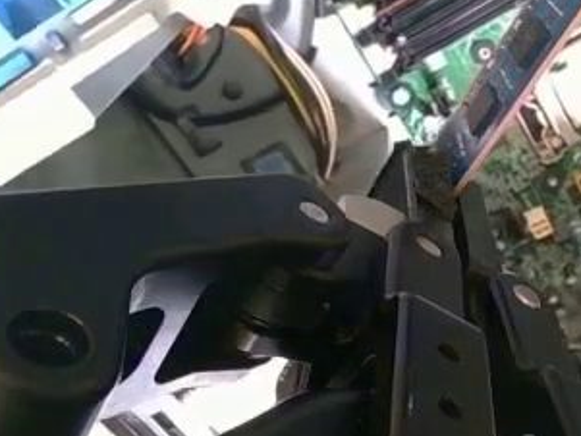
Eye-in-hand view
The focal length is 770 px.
Depth reading at the point at 466,74? The point at 466,74 sits about 349 millimetres away.
Please compare the point at 236,120 and the point at 166,296 and say which is nearer to the camera. The nearer one is the point at 166,296.
depth of the point at 336,87 That's 370 millimetres.
Estimate depth: the point at 265,257. The depth is 102 millimetres.
Quick sanity check: the point at 234,99 more than 190 millimetres out from the camera? (Y/N) Y.
Tell me the distance from the viewpoint to the point at 190,303. 99 millimetres from the camera.
From the point at 265,257, how far is the point at 190,303? It's about 11 millimetres.
